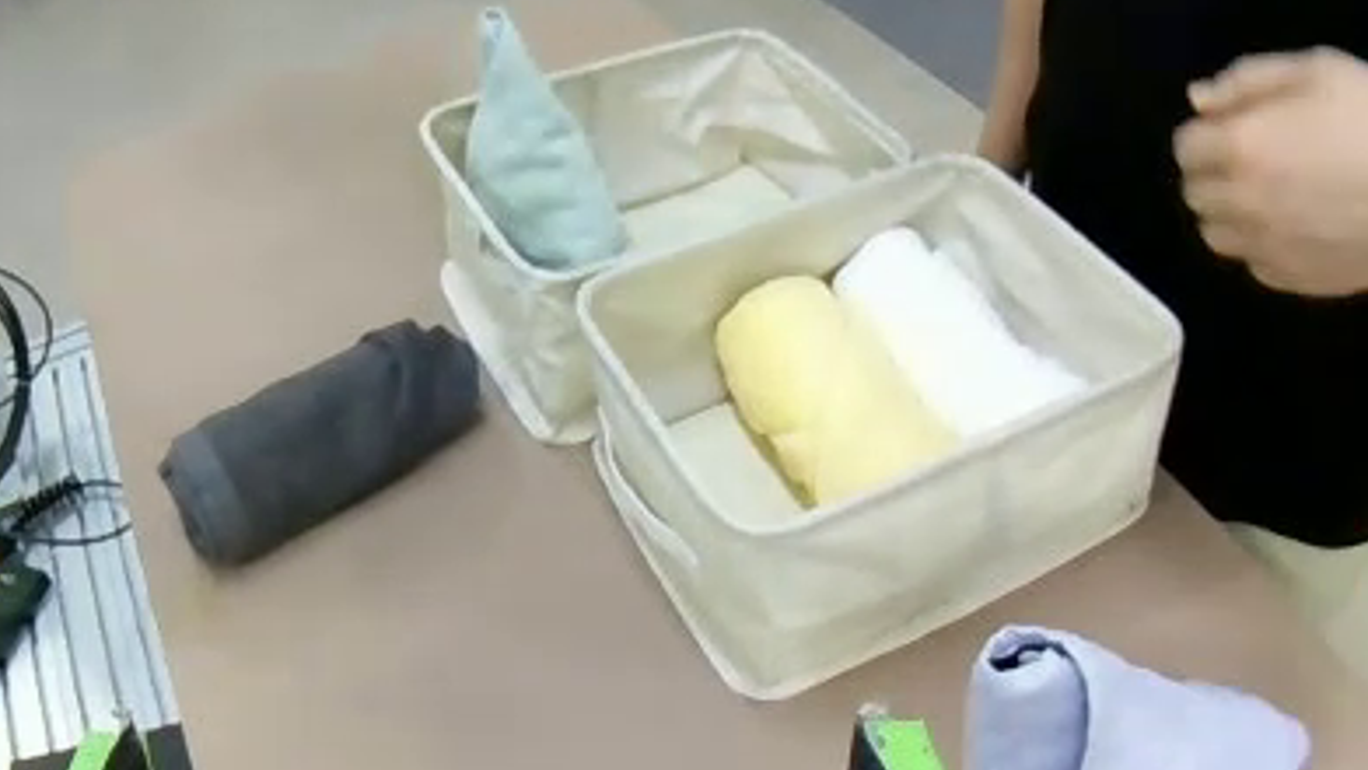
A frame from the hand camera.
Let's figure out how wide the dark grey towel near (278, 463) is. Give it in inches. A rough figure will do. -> 3 inches.
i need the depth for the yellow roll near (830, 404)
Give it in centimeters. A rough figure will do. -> 70 centimeters.
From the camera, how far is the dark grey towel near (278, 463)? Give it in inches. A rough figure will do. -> 30 inches.
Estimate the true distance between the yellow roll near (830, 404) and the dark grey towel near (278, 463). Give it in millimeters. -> 326 millimeters.
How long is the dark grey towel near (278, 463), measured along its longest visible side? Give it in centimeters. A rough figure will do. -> 21 centimeters.
